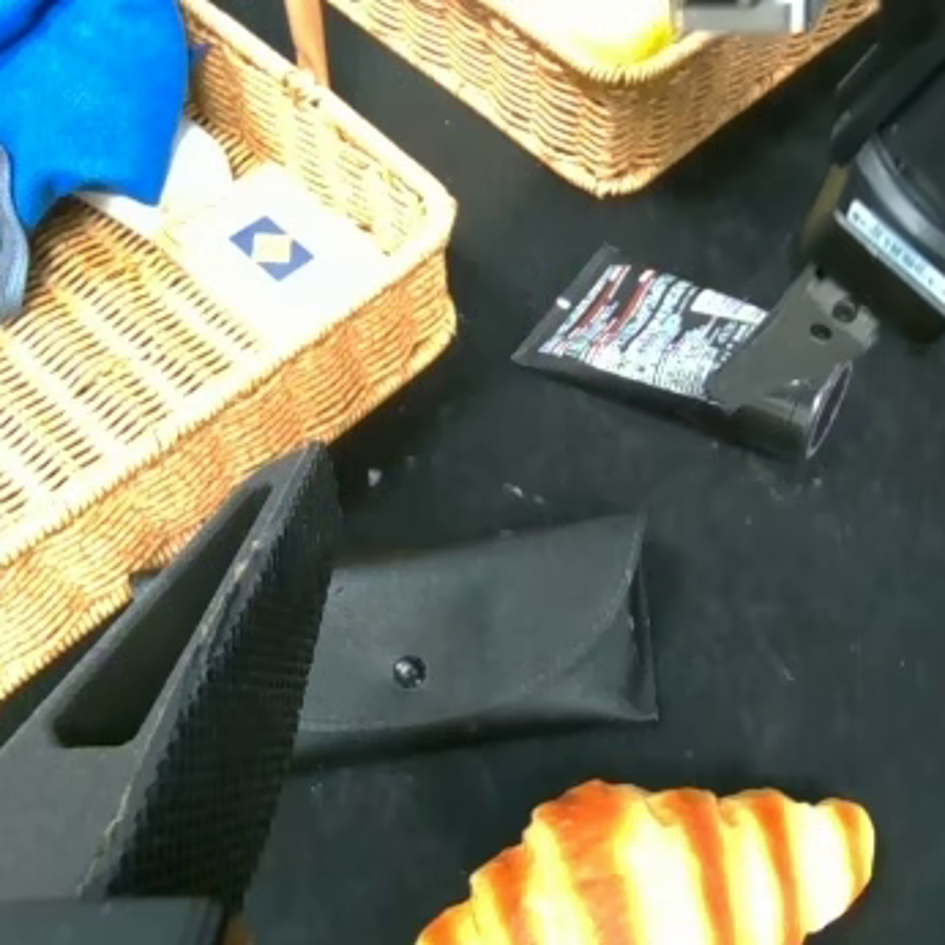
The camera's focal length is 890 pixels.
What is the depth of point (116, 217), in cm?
35.8
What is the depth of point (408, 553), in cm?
29.4
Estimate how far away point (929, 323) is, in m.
0.257
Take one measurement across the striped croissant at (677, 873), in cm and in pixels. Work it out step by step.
Real size ≈ 12.2 cm
Opposite edges: (474, 877), (870, 870)
Size in pixels = √((870 - 474)² + (877 - 870)²) = 396 px
